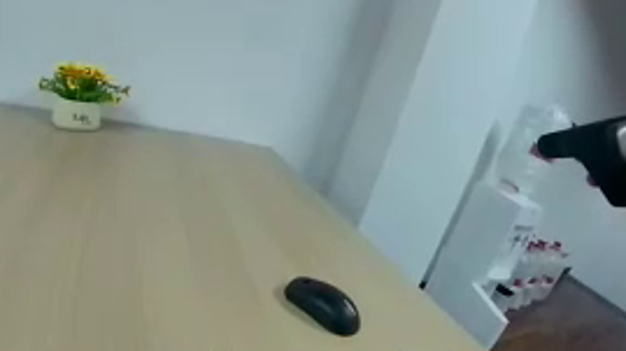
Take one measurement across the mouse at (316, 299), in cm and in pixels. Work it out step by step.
Real span: about 11.3 cm
Edge pixels: (291, 281), (359, 329)
Span in the image = sqrt((359 - 291)^2 + (329 - 281)^2) = 83 px
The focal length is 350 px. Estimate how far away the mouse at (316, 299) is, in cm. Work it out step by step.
Depth = focal length * real span / span in the image = 350 * 11.3 / 83 = 47.7 cm
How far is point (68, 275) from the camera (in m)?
0.366
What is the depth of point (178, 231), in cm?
55.1
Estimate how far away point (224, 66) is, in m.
1.098
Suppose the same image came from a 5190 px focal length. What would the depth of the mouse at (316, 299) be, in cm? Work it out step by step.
Depth = focal length * real span / span in the image = 5190 * 11.3 / 83 = 706.6 cm
